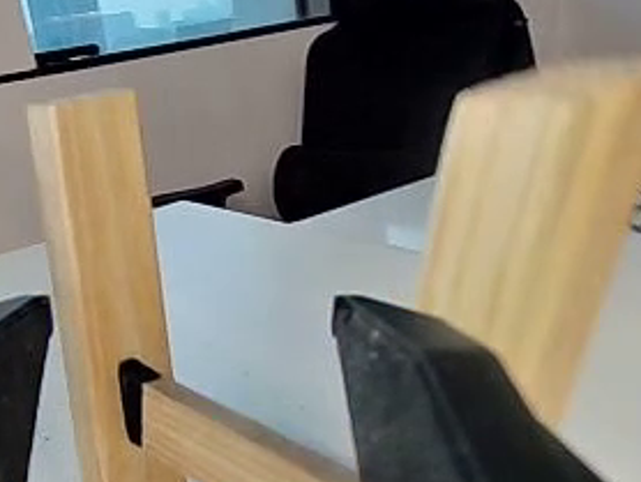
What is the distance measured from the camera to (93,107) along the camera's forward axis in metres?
0.225

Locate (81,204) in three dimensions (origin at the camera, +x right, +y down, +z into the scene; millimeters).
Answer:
(-79, -12, 222)

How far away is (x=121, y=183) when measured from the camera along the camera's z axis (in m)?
0.232

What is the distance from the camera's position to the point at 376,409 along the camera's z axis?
0.091 m

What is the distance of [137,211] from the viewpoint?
0.773ft

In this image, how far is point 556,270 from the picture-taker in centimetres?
11.6

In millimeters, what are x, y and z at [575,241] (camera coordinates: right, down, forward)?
(39, 0, 116)

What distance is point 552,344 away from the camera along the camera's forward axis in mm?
123

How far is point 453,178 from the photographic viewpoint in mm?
117

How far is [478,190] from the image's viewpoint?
0.373 ft

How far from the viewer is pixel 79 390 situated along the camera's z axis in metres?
0.230
